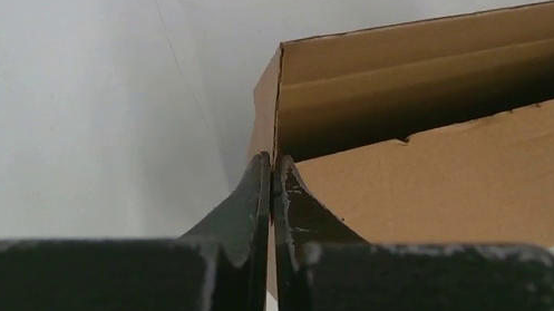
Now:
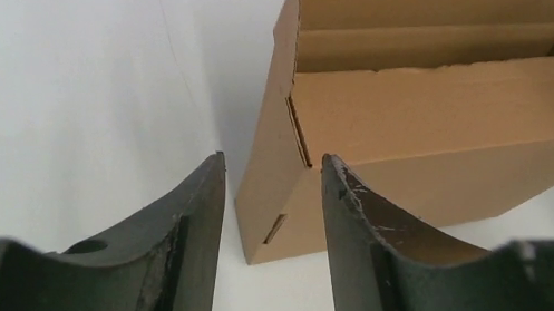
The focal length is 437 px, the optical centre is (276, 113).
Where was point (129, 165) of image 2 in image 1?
[146, 212]
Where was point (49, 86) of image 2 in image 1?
[50, 133]
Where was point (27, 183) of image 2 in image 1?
hidden
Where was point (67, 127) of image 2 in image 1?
[75, 178]
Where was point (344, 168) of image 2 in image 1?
on the gripper
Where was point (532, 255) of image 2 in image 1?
on the gripper
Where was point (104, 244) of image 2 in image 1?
on the gripper
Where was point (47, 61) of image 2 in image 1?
[43, 104]
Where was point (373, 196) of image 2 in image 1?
on the gripper
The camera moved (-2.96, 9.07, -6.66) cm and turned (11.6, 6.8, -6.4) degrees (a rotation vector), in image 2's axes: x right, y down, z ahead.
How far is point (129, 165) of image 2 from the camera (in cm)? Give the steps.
In image 1: (146, 212)
Lens distortion: small
Without the rotation = (146, 212) rotated by (-11.6, -6.8, 6.4) degrees = (59, 298)
Parallax in y = 298 − 165 = 133 px
Pixels from centre = 298 − 113 = 185 px
Depth = (focal length × move down − pixels from centre × move ahead) ÷ parallax = (437 × 9.07 − 185 × (-6.66)) ÷ 133 = (3963.59 − (-1232.1)) ÷ 133 = 5195.69 ÷ 133 = 39.1 cm
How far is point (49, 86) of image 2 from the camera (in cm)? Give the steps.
In image 1: (50, 133)
Lens distortion: small
Without the rotation = (50, 133) rotated by (-11.6, -6.8, 6.4) degrees = (-34, 197)
Parallax in y = 197 − 86 = 111 px
Pixels from centre = 197 − 113 = 84 px
Depth = (focal length × move down − pixels from centre × move ahead) ÷ parallax = (437 × 9.07 − 84 × (-6.66)) ÷ 111 = (3963.59 − (-559.44)) ÷ 111 = 4523.03 ÷ 111 = 40.7 cm
